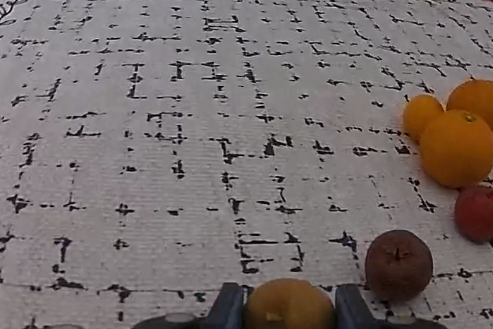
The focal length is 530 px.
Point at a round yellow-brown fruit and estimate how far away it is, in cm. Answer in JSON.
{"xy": [288, 317], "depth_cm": 14.3}
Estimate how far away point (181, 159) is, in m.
0.227
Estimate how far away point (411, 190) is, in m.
0.239
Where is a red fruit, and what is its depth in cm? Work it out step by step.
Position in the image: (479, 208)
Edge pixels: (475, 242), (484, 187)
Span in the image = √((484 − 475)² + (242 − 187)²) = 56 px
Real span ≈ 2.4 cm
Depth = focal length × real span / span in the image = 530 × 2.4 / 56 = 22.7 cm
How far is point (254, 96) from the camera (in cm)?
27.6
